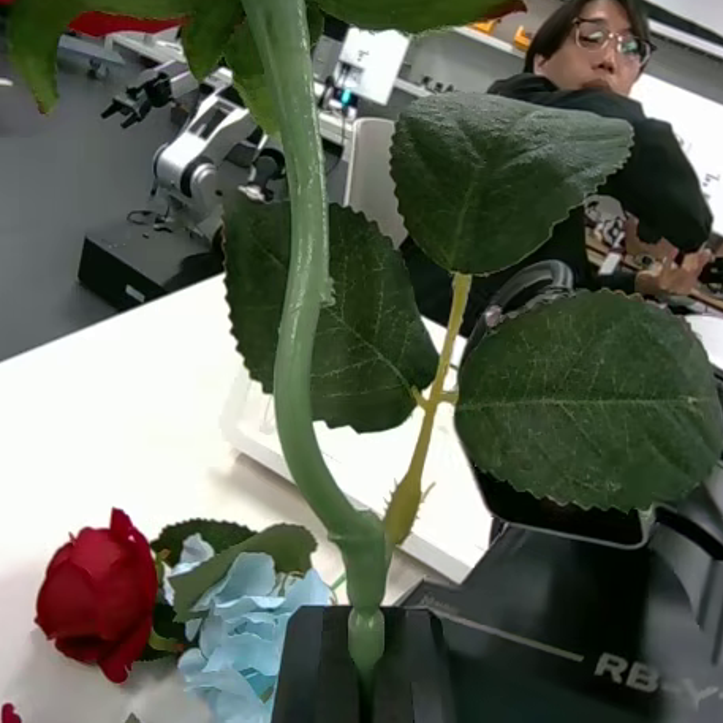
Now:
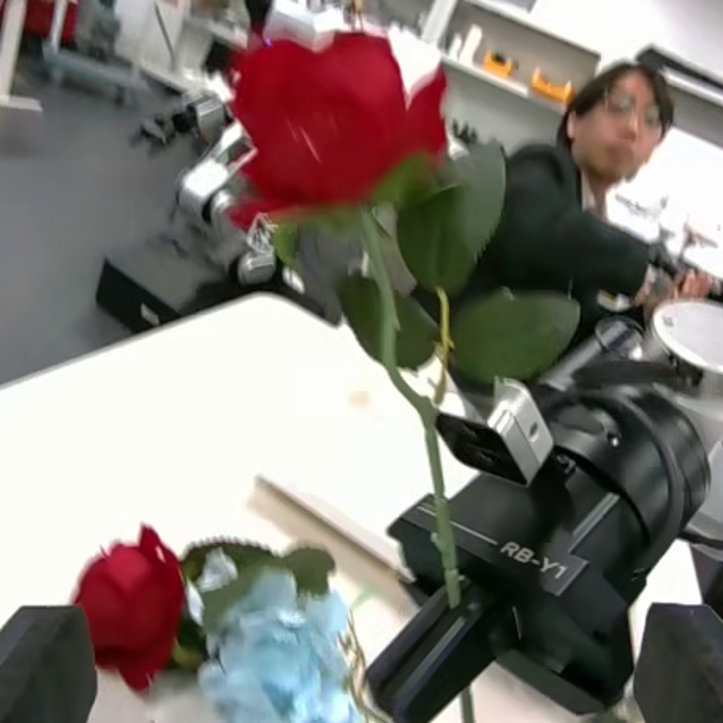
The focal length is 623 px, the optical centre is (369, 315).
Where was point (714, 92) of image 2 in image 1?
[702, 40]
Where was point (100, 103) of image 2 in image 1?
[72, 78]
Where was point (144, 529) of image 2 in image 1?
[115, 513]
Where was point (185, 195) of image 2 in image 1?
[163, 167]
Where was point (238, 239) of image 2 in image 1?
[220, 211]
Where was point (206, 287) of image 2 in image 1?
[191, 261]
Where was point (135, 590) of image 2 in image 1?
[106, 577]
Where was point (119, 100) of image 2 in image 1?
[91, 74]
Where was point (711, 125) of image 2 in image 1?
[698, 75]
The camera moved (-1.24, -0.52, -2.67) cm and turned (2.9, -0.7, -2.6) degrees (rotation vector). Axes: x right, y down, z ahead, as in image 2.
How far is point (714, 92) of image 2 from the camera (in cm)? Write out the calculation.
Match in image 1: (702, 40)
Lens distortion: small
With the camera's turn undone = (702, 40) rotated by (-2.9, 0.7, 2.6) degrees = (716, 90)
Parallax in x = 716 − 714 = 2 px, too small to triangulate
Depth ≈ 485.9 cm
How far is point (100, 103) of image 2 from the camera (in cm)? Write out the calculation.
Match in image 1: (72, 78)
Lens distortion: small
With the camera's turn undone = (72, 78) rotated by (-2.9, 0.7, 2.6) degrees = (97, 102)
Parallax in x = 97 − 100 = -3 px, too small to triangulate
Depth ≈ 501.3 cm
